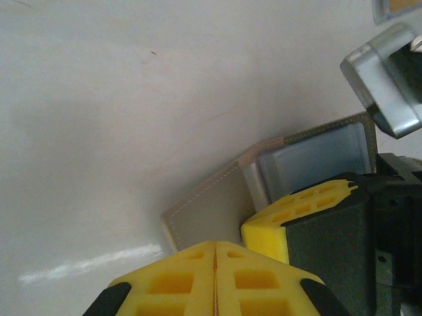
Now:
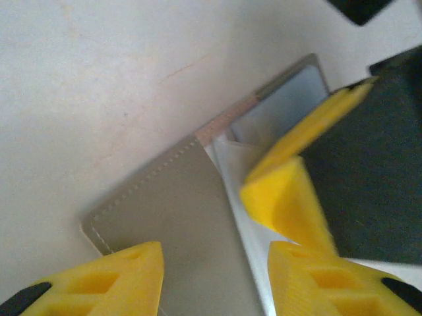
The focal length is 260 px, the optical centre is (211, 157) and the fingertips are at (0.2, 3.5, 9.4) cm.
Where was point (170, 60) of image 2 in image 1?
[207, 109]
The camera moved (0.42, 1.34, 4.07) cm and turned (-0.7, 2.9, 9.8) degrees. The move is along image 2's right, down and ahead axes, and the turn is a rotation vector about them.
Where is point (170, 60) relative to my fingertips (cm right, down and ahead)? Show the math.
In image 1: (207, 109)
Lens distortion: small
With the camera's turn undone = (207, 109) rotated by (0.7, -2.9, -9.8) degrees = (185, 108)
Parallax in y = 108 - 60 = 48 px
Pixels from centre = 108 - 157 = -49 px
Depth = (focal length · move down - pixels from centre · move ahead) / parallax = (260 · 1.34 - (-49) · 4.07) / 48 = (348.4 - (-199.43)) / 48 = 547.83 / 48 = 11.4 cm
Right of the camera = (x - centre x) · depth / focal length = (170 - 211) · 11.4 / 260 = -1.8 cm
Down from the camera = (y - centre y) · depth / focal length = (60 - 157) · 11.4 / 260 = -4.3 cm
Offset = (right, down, depth) - fingertips = (-1.8, -4.3, 11.4) - (0.2, 3.5, 9.4) = (-2.0, -7.8, 2.0) cm
Would the fingertips close on that exact spot? no
